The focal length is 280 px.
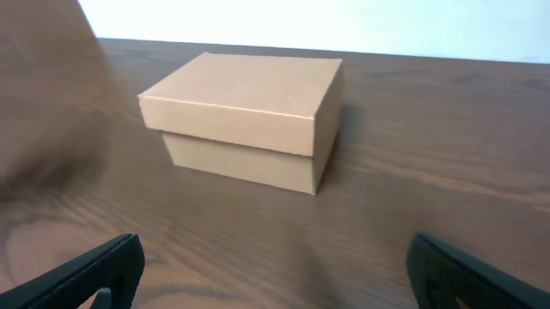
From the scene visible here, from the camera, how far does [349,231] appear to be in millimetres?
267

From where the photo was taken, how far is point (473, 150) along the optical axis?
33.0 cm

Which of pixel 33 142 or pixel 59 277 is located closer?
pixel 59 277

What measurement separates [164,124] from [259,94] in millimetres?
112

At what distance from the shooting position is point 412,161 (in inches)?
12.91

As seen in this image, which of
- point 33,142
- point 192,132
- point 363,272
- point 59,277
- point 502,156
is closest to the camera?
point 59,277

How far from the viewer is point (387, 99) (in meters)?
0.435

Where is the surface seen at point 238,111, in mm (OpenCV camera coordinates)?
(-31, -39, 259)

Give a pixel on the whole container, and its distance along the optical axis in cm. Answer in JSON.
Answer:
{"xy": [249, 112], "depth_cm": 25.5}

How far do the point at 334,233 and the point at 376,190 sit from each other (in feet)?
0.239

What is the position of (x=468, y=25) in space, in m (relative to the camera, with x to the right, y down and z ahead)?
(0.338, -0.221, 0.475)

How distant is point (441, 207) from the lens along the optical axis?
0.276 metres

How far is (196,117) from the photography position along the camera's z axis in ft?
0.928

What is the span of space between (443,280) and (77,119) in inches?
23.30

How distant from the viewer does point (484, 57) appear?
497 millimetres

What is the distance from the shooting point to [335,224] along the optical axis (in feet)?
0.902

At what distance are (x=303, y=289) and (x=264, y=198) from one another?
0.108 metres

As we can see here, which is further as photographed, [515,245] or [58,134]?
[58,134]
